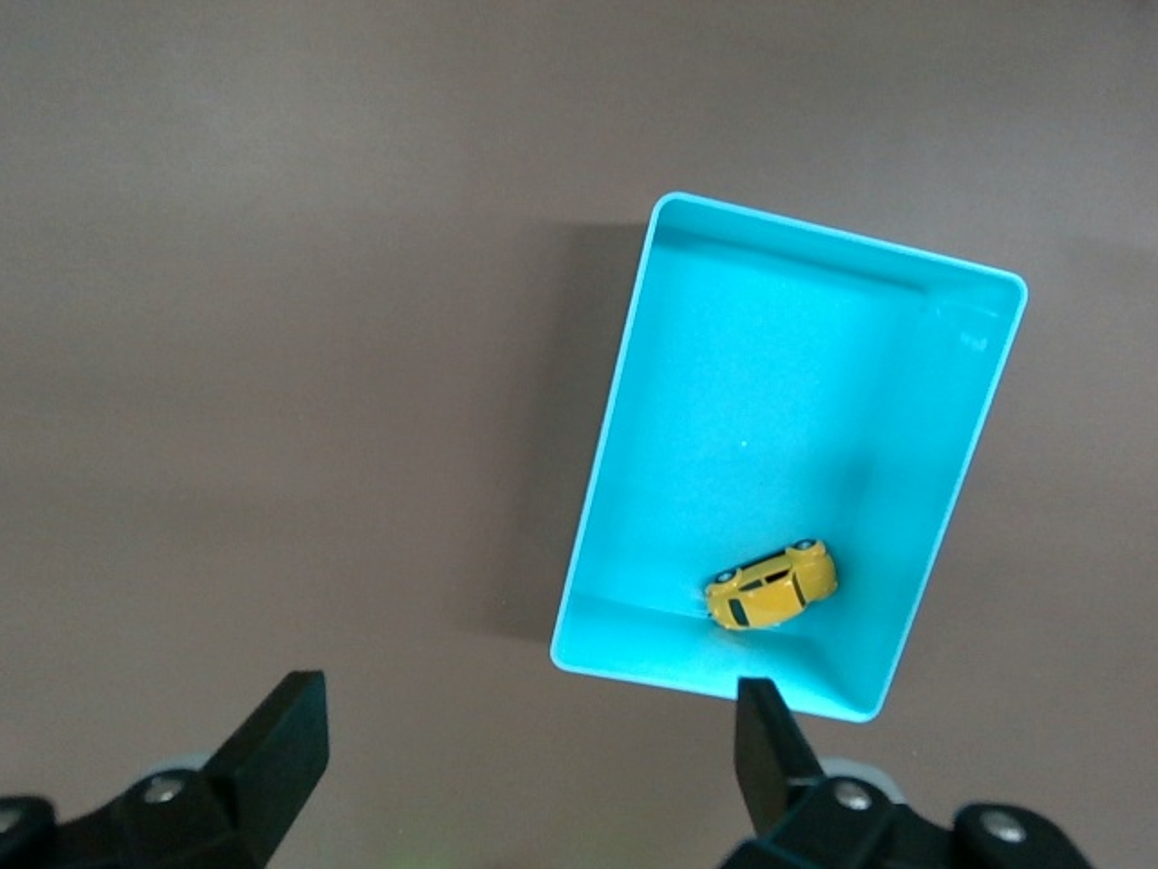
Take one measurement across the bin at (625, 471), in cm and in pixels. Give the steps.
Real span: about 24.7 cm
Edge pixels: (603, 426), (953, 511)
Apparent span = sqrt((953 - 603)^2 + (511 - 426)^2) = 360 px
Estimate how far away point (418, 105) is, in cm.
48.5
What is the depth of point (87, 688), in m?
0.576
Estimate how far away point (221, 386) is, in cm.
52.4
